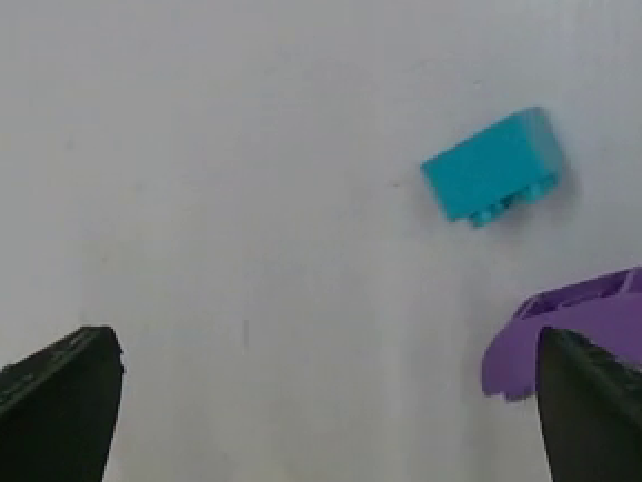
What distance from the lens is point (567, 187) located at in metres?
0.258

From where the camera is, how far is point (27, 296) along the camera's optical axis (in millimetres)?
361

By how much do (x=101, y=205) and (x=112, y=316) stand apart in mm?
44

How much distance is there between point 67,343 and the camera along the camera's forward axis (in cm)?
13.6

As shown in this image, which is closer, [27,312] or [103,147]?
[103,147]

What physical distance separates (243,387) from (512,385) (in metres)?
0.116

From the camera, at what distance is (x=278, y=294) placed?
30.9cm

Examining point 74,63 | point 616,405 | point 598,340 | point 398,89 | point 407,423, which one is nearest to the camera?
point 616,405

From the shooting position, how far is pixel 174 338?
33.3 centimetres

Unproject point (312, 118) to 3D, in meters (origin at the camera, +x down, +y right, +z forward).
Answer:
(-0.040, -0.003, 0.290)

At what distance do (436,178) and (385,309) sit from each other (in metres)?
0.065

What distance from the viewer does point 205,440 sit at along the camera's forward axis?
337 millimetres

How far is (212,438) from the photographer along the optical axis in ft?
1.101

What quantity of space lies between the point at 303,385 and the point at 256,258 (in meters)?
0.049

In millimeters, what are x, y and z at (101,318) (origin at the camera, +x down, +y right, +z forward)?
(31, -87, 347)

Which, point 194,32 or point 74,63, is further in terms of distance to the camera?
point 74,63

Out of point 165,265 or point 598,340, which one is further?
point 165,265

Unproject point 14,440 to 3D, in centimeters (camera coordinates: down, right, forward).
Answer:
(2.4, -3.7, 10.7)

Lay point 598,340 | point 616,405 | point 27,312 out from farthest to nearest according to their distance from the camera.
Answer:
point 27,312, point 598,340, point 616,405

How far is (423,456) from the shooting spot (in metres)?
0.298

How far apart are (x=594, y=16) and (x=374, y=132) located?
76 mm

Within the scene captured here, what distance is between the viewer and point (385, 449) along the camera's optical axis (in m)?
0.304
